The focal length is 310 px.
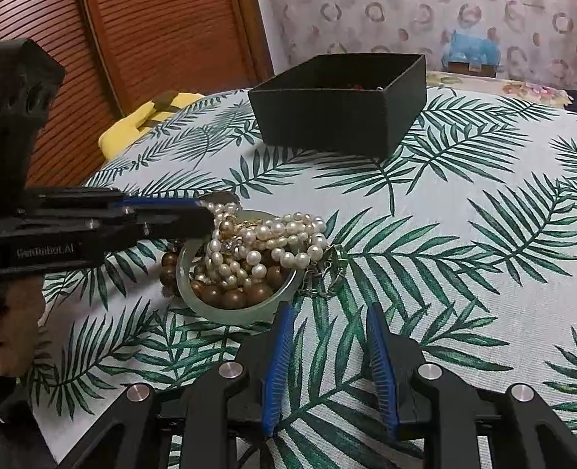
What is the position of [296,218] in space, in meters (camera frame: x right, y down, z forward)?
(0.004, -0.008, 0.166)

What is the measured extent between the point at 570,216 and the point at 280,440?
0.21 metres

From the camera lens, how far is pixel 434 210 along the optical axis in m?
0.17

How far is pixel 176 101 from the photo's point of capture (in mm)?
756

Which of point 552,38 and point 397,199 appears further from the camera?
point 552,38

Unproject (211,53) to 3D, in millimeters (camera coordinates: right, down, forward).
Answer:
(-340, -738, 1099)

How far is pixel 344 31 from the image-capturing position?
1.80 meters

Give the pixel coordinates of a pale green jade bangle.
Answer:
(231,312)

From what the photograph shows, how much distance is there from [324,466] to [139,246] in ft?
0.67

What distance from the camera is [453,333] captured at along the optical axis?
117 millimetres

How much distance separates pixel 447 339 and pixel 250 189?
0.18 metres

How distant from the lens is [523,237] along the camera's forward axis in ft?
0.46

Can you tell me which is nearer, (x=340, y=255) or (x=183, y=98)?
(x=340, y=255)

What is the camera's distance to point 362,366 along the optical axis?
4.75 inches

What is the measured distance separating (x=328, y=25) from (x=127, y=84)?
5.285ft

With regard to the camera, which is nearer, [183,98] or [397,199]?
[397,199]

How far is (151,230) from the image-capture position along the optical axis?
14.1cm

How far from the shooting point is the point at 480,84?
97.3cm

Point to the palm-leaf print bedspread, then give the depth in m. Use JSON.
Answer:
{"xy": [506, 299], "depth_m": 0.118}
